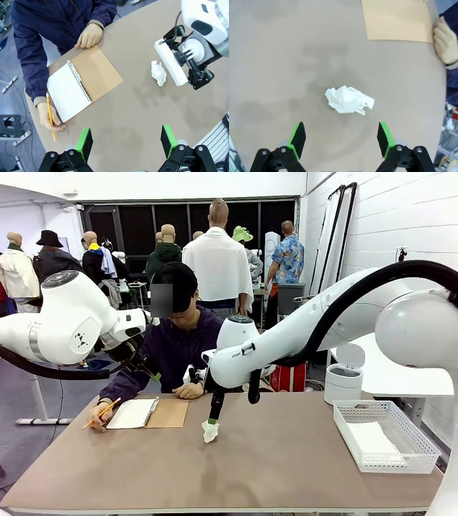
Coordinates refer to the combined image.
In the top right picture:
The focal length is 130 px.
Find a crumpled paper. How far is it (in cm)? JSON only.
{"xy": [350, 100], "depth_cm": 20.5}
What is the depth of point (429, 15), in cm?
26.9
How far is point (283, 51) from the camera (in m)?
0.22
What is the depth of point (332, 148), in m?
0.26
